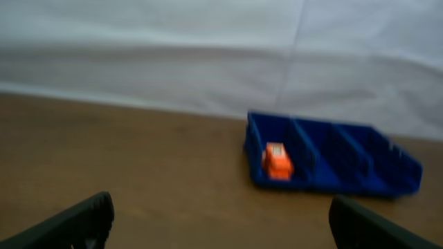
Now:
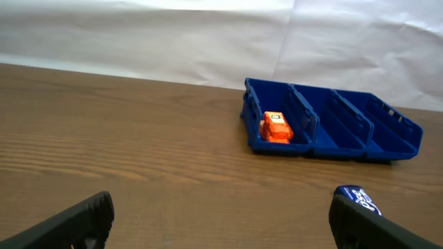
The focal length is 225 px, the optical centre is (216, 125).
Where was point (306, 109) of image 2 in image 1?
[307, 144]
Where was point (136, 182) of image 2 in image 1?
[139, 218]
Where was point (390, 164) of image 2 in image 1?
[392, 201]
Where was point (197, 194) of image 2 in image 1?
[199, 231]
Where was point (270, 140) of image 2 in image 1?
[271, 176]
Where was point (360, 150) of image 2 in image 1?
[361, 186]
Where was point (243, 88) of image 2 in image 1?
[246, 120]
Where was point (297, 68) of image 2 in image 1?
[298, 98]
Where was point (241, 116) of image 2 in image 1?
[244, 148]
